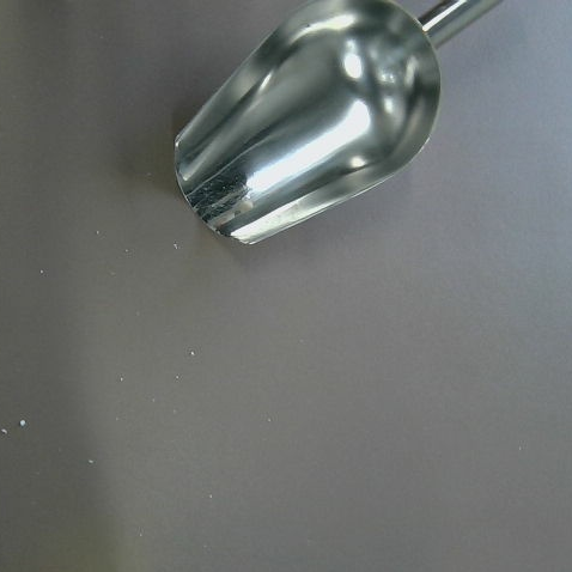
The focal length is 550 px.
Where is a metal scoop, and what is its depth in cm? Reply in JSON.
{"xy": [328, 108], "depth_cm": 29.4}
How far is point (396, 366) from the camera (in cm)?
33.9
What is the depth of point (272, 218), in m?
0.306
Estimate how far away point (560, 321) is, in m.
0.351
